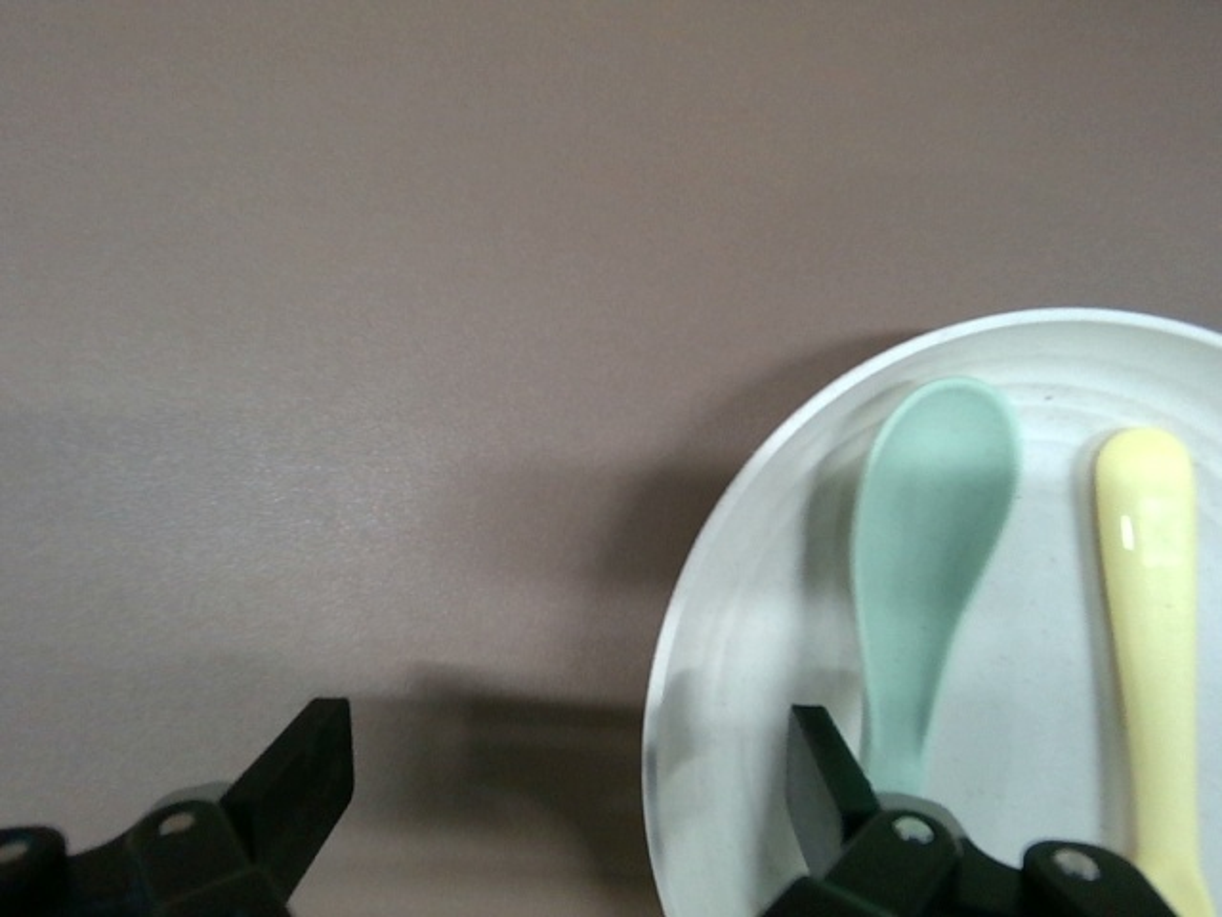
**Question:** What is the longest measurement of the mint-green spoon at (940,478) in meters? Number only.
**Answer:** 0.084

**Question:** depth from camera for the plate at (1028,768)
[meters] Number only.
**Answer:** 0.185

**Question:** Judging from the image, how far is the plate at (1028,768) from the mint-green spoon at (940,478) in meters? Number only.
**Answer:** 0.078

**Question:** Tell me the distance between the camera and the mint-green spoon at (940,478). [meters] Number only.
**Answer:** 0.179

